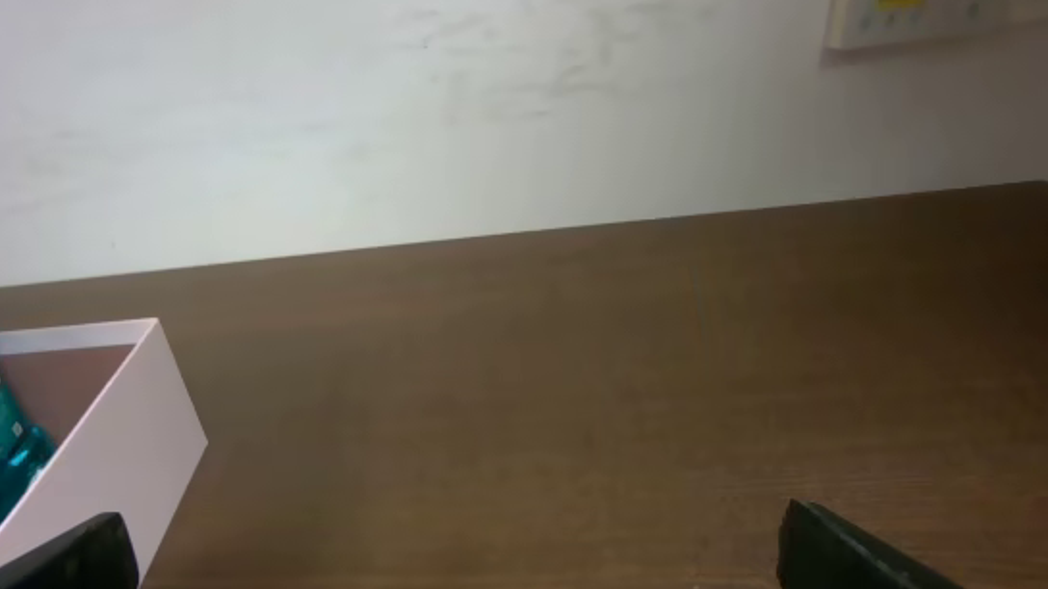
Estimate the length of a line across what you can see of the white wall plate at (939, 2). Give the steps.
Physical span ≈ 13.3 cm
Edge pixels: (831, 12), (1006, 12)
Span in the image = 1006 - 831 = 175 px
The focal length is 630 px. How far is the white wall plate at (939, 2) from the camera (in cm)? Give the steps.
Depth = focal length · physical span / span in the image = 630 · 13.3 / 175 = 47.9 cm
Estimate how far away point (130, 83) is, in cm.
55.6
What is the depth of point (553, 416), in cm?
37.9
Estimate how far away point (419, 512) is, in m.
0.326
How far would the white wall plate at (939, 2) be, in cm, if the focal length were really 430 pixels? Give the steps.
Depth = focal length · physical span / span in the image = 430 · 13.3 / 175 = 32.7 cm
